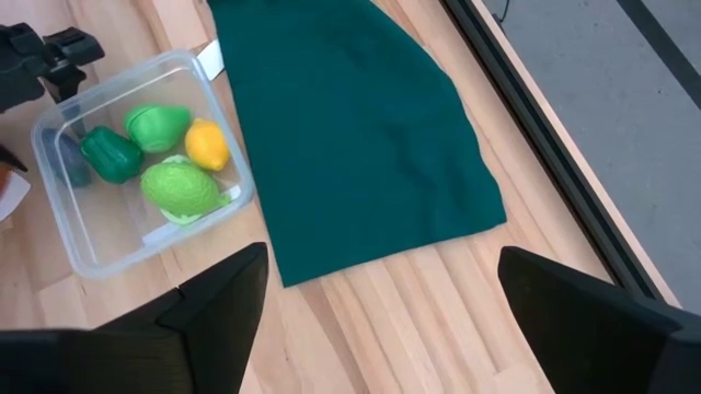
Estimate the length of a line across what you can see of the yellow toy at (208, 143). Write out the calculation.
Actual size ≈ 4.2 cm
Endpoints: (198, 165), (218, 125)
Size in the image = √((218 − 198)² + (165 − 125)²) = 45 px
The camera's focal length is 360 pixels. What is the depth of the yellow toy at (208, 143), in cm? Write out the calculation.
Distance from the camera = focal length × actual size ÷ size in the image = 360 × 4.2 ÷ 45 = 33.6 cm
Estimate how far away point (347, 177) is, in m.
0.363
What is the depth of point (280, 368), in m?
0.337
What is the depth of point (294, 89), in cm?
38.3
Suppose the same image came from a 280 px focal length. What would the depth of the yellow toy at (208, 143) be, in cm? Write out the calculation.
Distance from the camera = focal length × actual size ÷ size in the image = 280 × 4.2 ÷ 45 = 26.1 cm
